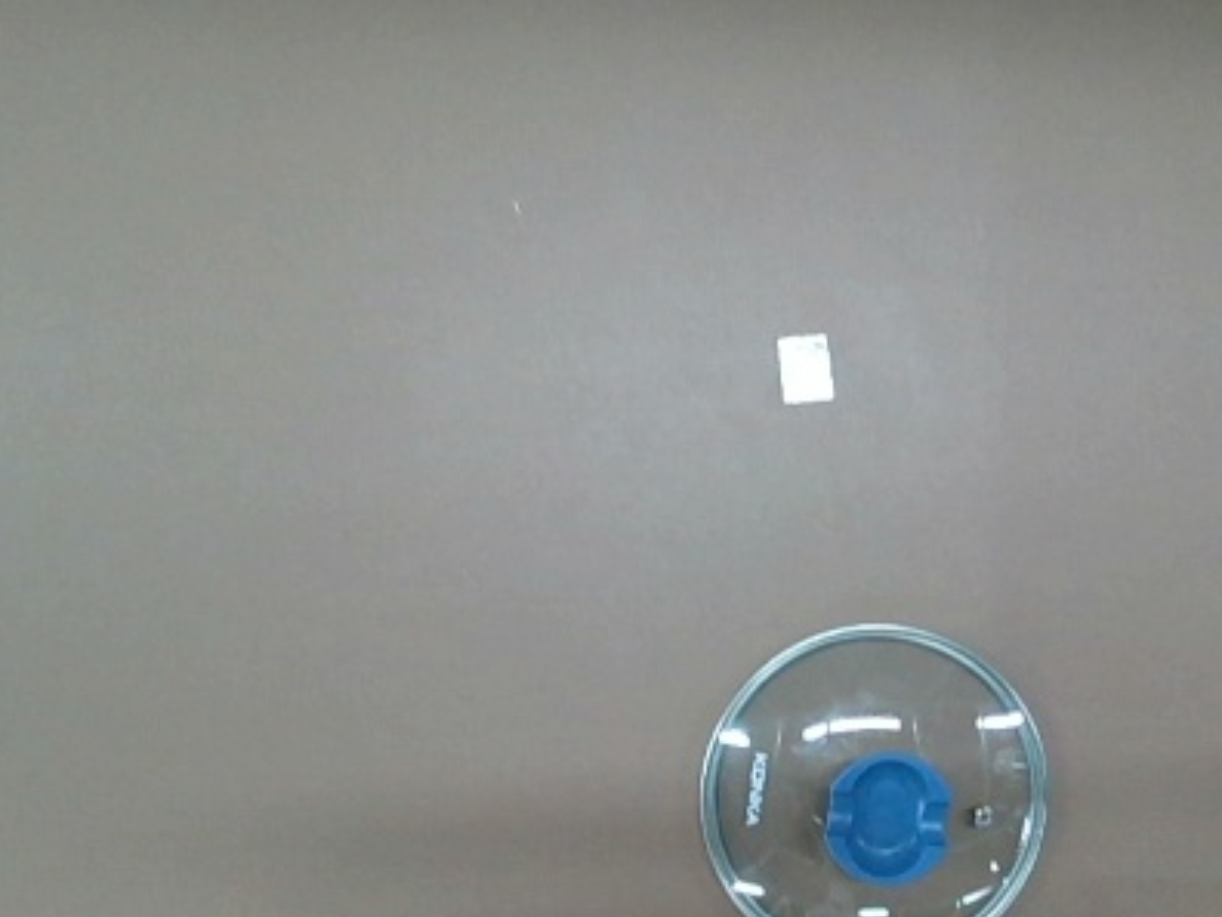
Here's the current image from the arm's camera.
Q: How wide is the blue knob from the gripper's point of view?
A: 5.4 centimeters
